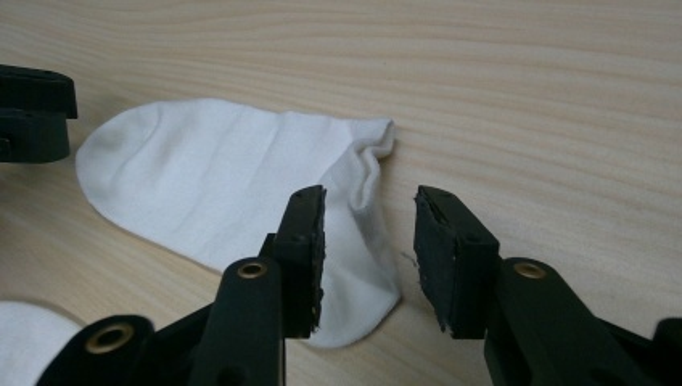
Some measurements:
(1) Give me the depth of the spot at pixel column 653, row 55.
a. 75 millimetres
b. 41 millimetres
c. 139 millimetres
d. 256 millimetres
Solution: c
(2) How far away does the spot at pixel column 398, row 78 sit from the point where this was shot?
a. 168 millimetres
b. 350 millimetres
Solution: a
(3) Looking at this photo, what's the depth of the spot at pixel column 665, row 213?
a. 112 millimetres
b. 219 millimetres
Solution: a
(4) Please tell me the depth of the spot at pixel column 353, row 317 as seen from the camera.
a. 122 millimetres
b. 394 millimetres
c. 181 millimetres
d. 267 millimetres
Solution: a
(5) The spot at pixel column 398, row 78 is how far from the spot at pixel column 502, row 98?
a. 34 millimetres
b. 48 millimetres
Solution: b
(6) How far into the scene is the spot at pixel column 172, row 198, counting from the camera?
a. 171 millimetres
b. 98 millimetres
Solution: a
